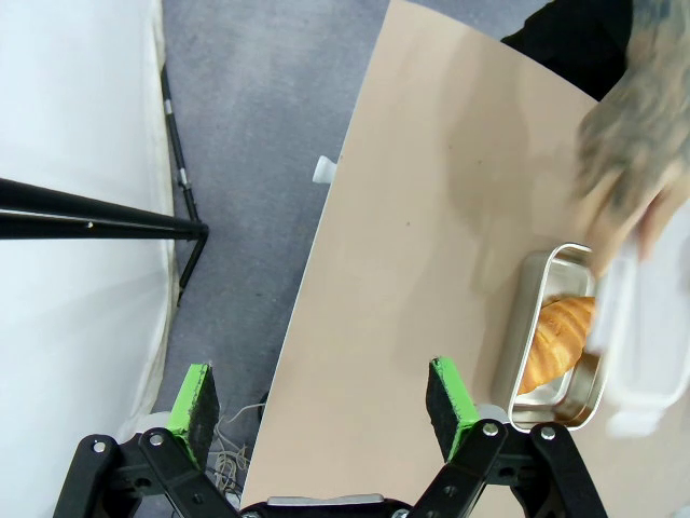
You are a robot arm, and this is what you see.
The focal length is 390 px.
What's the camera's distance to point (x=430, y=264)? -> 354 millimetres
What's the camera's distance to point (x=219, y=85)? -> 1120 millimetres
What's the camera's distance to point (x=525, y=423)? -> 379 millimetres
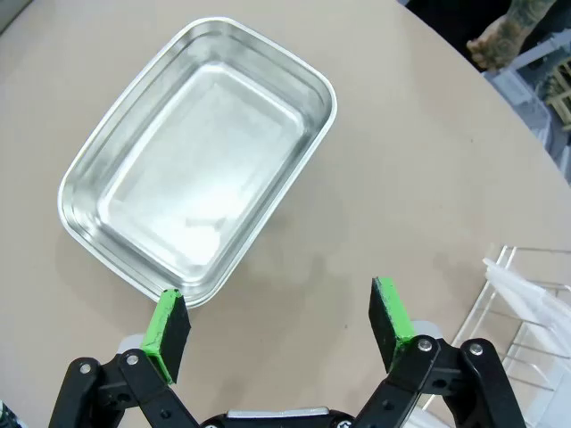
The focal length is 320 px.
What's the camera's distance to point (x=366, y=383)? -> 257 millimetres
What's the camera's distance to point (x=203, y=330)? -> 238 millimetres
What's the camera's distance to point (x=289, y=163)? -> 256 millimetres
